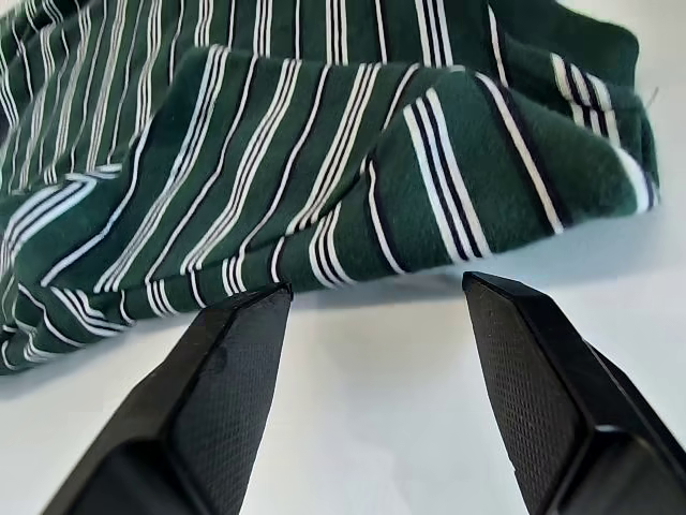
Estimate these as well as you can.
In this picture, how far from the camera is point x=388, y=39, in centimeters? 14.4 centimeters
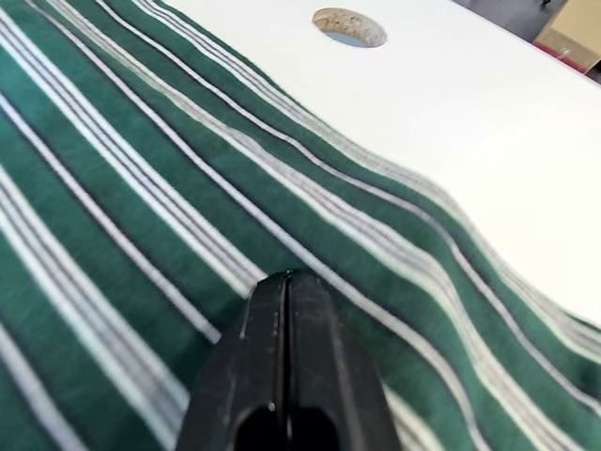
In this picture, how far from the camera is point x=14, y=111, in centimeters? 11.3 centimeters
